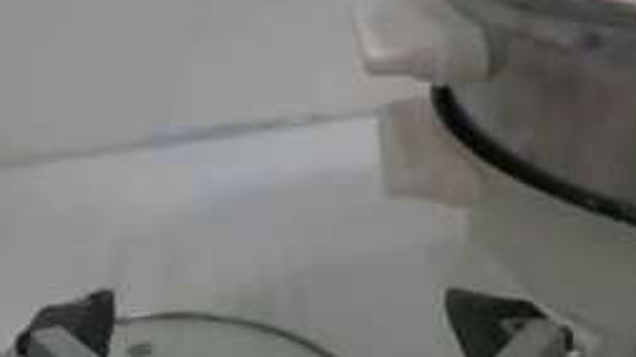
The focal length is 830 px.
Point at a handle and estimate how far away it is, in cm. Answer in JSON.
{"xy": [418, 41], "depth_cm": 30.9}
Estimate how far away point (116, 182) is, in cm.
67.2
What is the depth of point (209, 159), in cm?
68.5
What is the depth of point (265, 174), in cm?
64.9
